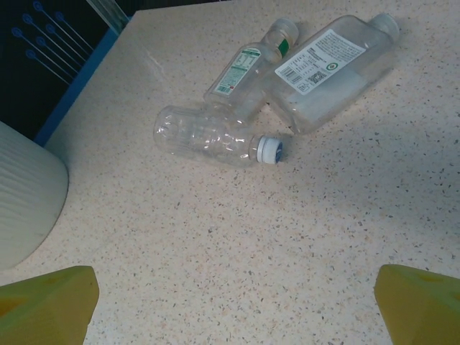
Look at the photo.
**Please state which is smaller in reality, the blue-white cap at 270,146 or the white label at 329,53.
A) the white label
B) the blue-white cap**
B) the blue-white cap

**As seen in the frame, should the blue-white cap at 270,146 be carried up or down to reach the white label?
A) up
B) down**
A) up

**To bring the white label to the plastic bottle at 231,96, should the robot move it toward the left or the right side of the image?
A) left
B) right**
A) left

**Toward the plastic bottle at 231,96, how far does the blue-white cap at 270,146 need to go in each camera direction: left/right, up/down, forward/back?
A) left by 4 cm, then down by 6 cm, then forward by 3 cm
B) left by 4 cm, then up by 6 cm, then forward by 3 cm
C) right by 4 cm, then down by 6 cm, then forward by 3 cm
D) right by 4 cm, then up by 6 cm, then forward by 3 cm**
B) left by 4 cm, then up by 6 cm, then forward by 3 cm

